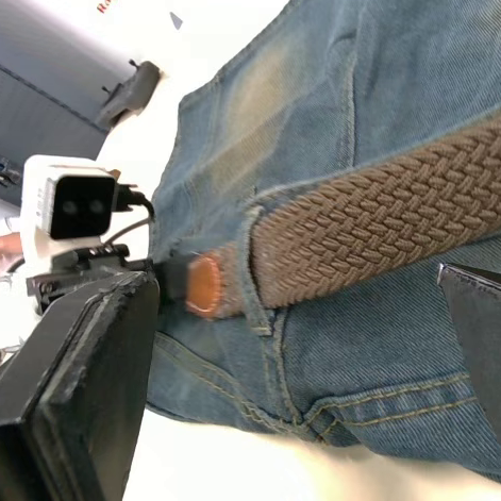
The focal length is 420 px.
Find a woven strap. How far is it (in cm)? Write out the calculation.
Position in the image: (376, 219)
Opposite edges: (423, 147), (458, 245)
Span in pixels = sqrt((458 - 423)^2 + (245 - 147)^2) = 104 px
Physical span ≈ 3.4 cm
Depth = focal length * physical span / span in pixels = 420 * 3.4 / 104 = 13.7 cm
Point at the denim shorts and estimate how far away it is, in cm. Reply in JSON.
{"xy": [358, 76], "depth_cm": 23.7}
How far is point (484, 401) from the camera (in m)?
0.085
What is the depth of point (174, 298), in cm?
25.3
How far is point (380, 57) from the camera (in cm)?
22.8
